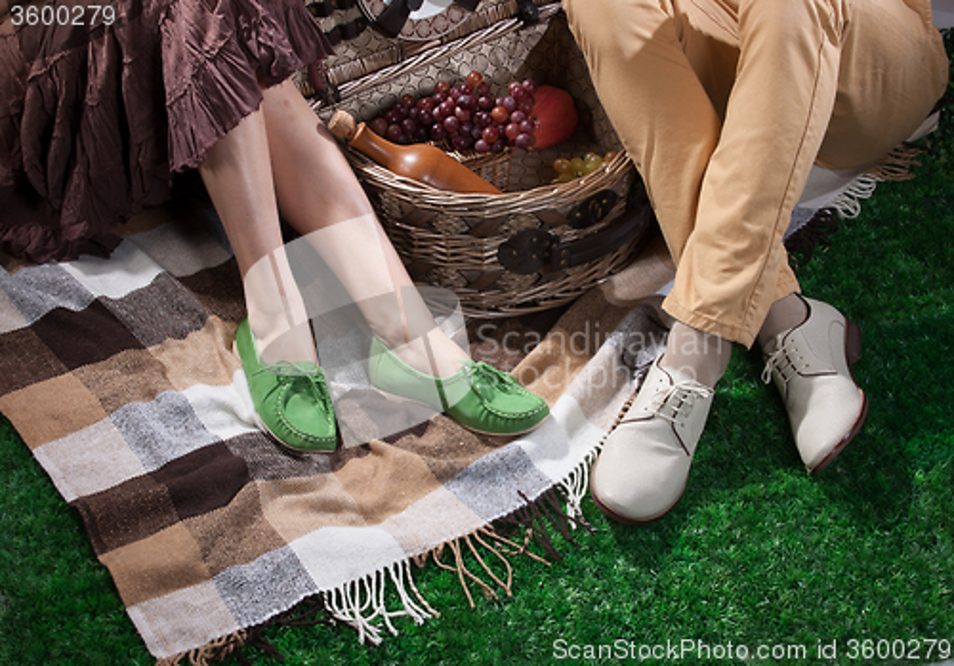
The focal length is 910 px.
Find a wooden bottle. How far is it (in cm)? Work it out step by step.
Pixel: (411, 159)
Opposite edges: (329, 123), (498, 193)
Size in the image = √((498 - 329)² + (193 - 123)²) = 183 px
Real size ≈ 25.2 cm
Depth = focal length · real size / size in the image = 910 · 25.2 / 183 = 125.3 cm
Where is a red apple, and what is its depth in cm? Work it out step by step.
Pixel: (552, 117)
Opposite edges: (550, 145), (556, 88)
Size in the image = √((556 - 550)² + (145 - 88)²) = 57 px
Real size ≈ 9.1 cm
Depth = focal length · real size / size in the image = 910 · 9.1 / 57 = 145.3 cm
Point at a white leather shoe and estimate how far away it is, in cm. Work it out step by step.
Pixel: (819, 382)
Opposite edges: (811, 300), (825, 466)
Size in the image = √((825 - 811)² + (466 - 300)²) = 167 px
Real size ≈ 20.6 cm
Depth = focal length · real size / size in the image = 910 · 20.6 / 167 = 112.3 cm
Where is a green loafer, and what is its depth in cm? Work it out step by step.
Pixel: (462, 394)
Opposite edges: (369, 365), (544, 416)
Size in the image = √((544 - 369)² + (416 - 365)²) = 182 px
Real size ≈ 22.7 cm
Depth = focal length · real size / size in the image = 910 · 22.7 / 182 = 113.5 cm
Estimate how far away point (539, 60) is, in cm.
151.2
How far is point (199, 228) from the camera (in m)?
1.33
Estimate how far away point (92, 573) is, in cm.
96.6
